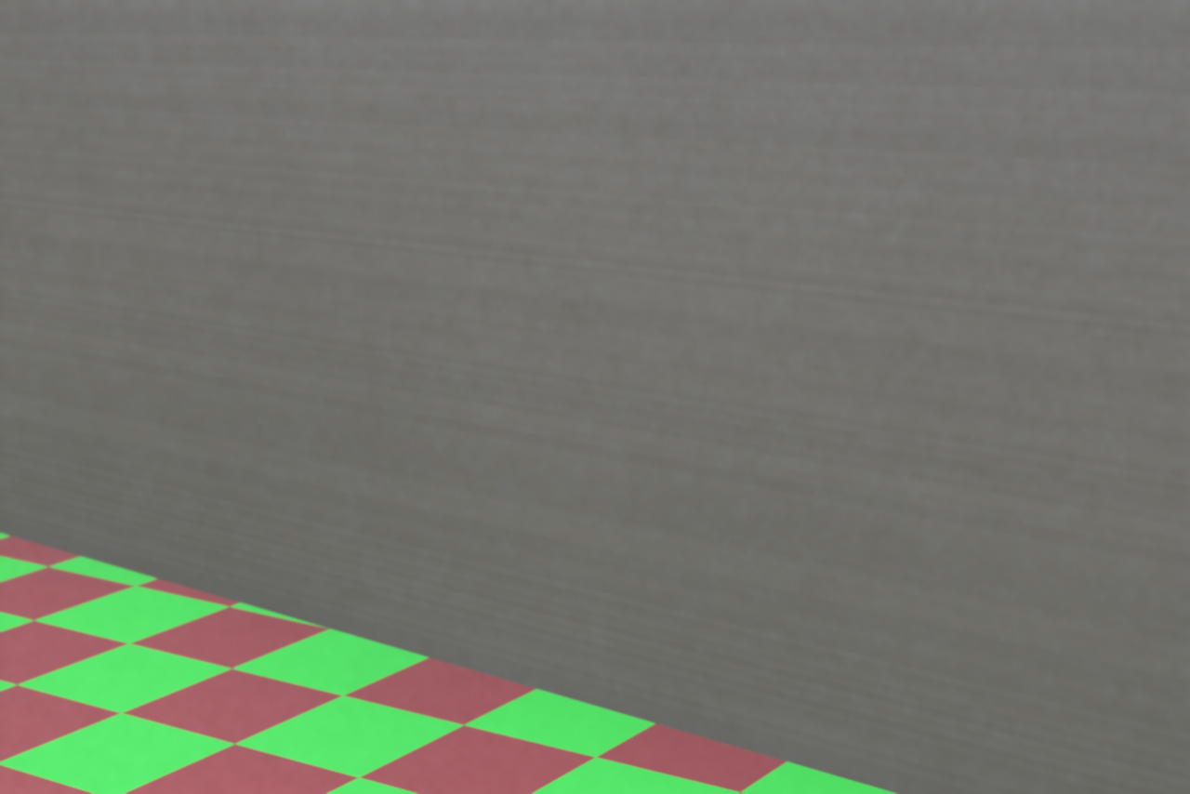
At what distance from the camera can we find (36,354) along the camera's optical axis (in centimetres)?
27.8

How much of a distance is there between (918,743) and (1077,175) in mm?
56

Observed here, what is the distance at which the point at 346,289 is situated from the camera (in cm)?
23.4

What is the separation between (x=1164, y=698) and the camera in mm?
175

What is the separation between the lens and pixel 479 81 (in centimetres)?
21.5

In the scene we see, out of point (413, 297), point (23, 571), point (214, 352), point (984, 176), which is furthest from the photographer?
point (23, 571)

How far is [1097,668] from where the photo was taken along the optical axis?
178mm

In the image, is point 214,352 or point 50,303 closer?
point 214,352

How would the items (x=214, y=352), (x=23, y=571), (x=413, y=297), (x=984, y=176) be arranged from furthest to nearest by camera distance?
(x=23, y=571), (x=214, y=352), (x=413, y=297), (x=984, y=176)

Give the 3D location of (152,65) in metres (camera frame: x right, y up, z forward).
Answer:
(-0.054, 0.041, 0.251)

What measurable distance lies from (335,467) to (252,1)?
5.5cm

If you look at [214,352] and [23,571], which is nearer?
[214,352]

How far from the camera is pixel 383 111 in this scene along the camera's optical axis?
225mm

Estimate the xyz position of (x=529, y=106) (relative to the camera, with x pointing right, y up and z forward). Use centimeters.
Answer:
(-0.7, 3.0, 21.1)

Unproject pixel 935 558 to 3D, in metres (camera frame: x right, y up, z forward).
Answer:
(0.031, -0.015, 0.187)

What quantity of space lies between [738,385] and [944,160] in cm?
3.2

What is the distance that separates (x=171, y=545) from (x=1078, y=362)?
13.4 centimetres

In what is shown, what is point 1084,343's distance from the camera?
6.85 inches

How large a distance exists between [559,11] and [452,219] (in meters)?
0.027

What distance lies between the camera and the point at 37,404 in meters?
0.280

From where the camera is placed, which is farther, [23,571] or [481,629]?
[23,571]

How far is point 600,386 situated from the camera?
211 millimetres

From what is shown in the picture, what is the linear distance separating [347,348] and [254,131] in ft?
0.093
